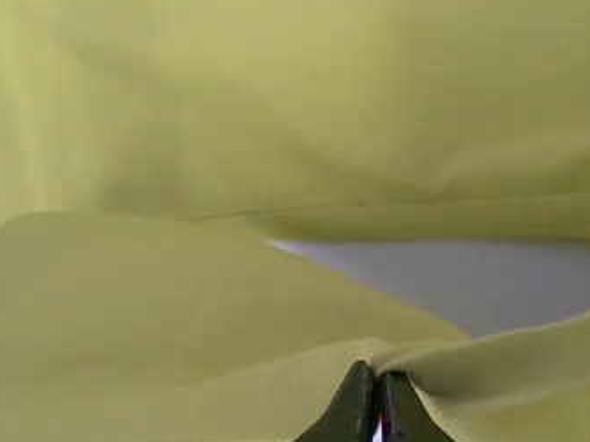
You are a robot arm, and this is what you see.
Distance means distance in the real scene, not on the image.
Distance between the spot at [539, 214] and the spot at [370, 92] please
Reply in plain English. Somewhere around 94 millimeters.
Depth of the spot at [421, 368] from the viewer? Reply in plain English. The spot at [421, 368] sits about 142 millimeters away.
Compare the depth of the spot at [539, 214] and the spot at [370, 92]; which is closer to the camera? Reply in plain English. The spot at [539, 214], I think.
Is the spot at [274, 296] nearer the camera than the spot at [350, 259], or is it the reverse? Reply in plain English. The spot at [274, 296], it seems.
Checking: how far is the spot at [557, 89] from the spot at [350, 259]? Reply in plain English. Around 129 millimeters.
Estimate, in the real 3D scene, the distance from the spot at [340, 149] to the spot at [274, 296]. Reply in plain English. That's roughly 84 millimeters.
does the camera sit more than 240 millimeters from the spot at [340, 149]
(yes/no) Yes
